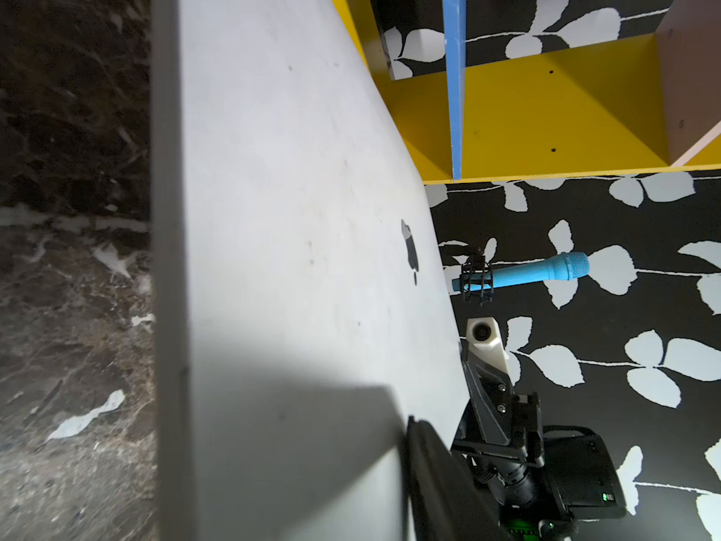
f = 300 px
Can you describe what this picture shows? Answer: A sideways view shows a large pale panel with a small dark logo-like mark, next to a brown marbled surface, with a yellow shelf, a light blue stick-like object and black equipment in front of a dark wall with white leaves.
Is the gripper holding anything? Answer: No, it doesn't appear to be holding anything.
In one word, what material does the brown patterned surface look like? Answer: Marble
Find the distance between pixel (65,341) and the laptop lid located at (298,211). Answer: 129 millimeters or so.
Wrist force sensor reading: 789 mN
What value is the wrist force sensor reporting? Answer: 789 mN
